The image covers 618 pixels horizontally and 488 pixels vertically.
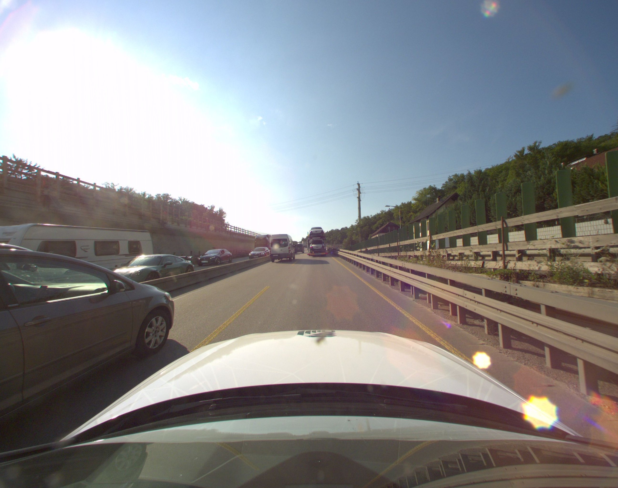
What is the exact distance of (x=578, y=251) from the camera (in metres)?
3.66

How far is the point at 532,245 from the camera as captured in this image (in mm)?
3974

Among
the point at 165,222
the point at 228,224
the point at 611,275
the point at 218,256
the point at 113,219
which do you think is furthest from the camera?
the point at 228,224

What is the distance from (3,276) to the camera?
187 cm

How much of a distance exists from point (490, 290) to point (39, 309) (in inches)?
221

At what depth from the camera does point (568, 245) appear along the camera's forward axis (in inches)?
136

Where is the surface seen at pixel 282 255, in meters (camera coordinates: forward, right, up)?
(20.86, -2.74, -1.15)

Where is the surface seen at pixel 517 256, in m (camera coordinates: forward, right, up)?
(4.77, 4.20, -0.28)

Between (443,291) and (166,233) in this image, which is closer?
(443,291)

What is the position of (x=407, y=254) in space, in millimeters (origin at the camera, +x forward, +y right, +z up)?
(9622, 3907, -475)

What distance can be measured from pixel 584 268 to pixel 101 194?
2334cm

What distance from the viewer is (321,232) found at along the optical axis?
92.8 feet

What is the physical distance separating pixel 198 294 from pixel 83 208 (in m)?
14.5

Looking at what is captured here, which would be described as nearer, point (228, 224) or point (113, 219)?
point (113, 219)

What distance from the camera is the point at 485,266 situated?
506 centimetres

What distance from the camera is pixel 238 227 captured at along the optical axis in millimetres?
47622

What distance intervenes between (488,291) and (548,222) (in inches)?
505

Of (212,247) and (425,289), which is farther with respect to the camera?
(212,247)

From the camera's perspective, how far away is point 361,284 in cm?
856

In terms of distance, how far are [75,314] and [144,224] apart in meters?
22.6

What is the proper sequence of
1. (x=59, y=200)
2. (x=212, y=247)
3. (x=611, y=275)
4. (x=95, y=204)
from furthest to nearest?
(x=212, y=247)
(x=95, y=204)
(x=59, y=200)
(x=611, y=275)

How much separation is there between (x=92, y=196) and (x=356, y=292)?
19.1 m

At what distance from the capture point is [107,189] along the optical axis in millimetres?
17055
